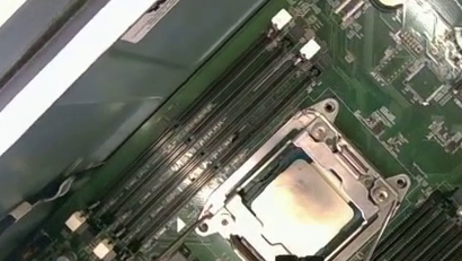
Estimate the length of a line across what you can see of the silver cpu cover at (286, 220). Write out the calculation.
True size: about 8.3 cm
Edges: (246, 259), (358, 151)
Size in the image = sqrt((358 - 246)^2 + (259 - 151)^2) = 156 px
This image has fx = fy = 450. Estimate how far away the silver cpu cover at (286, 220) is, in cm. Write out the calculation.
Depth = focal length * true size / size in the image = 450 * 8.3 / 156 = 23.9 cm
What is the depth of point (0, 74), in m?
0.091
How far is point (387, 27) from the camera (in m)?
0.236
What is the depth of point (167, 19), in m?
0.144
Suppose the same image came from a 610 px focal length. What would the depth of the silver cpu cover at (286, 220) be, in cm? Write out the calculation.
Depth = focal length * true size / size in the image = 610 * 8.3 / 156 = 32.5 cm
